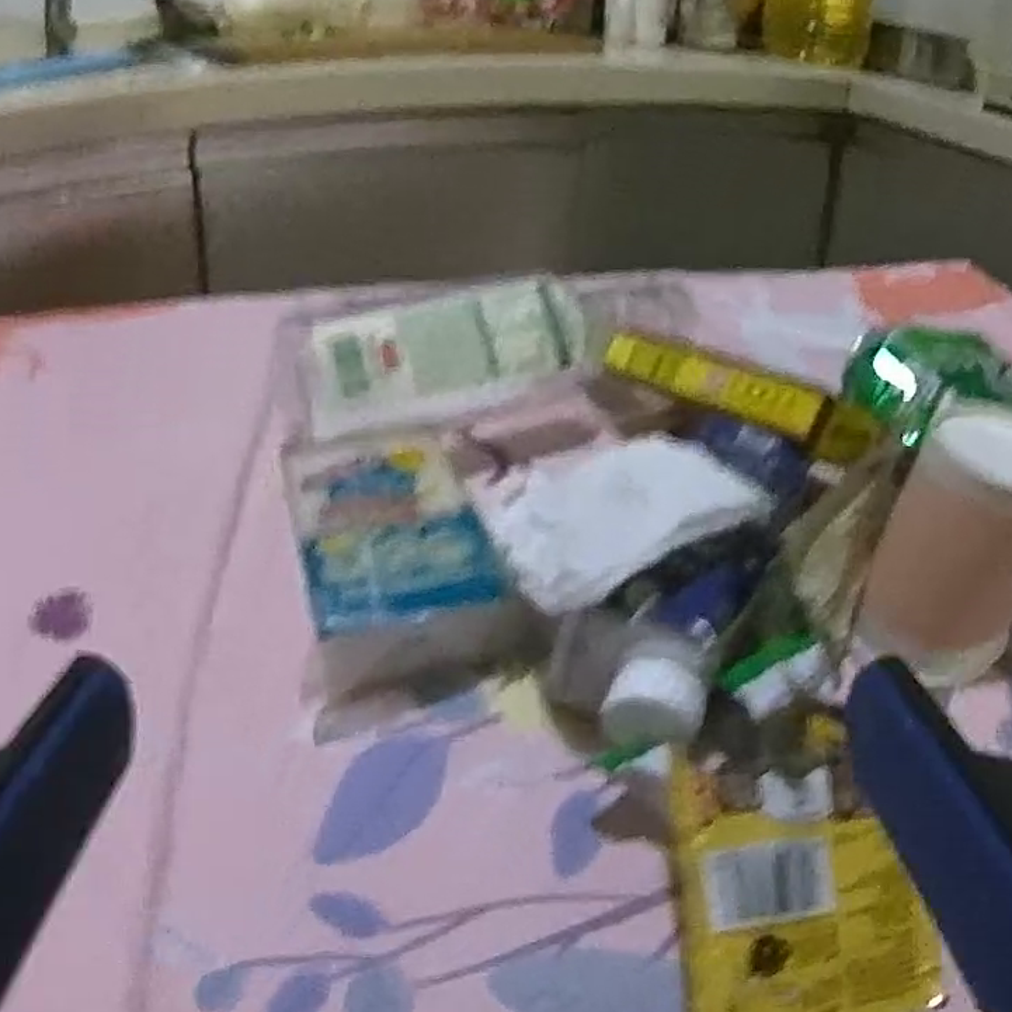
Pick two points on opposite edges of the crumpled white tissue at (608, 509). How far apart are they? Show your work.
True size ≈ 7.5 cm
Edge pixels: (504, 564), (713, 456)
Size in the image = √((713 - 504)² + (564 - 456)²) = 235 px
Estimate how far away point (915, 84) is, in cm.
101.3
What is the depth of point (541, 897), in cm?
21.0
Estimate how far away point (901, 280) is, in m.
0.60
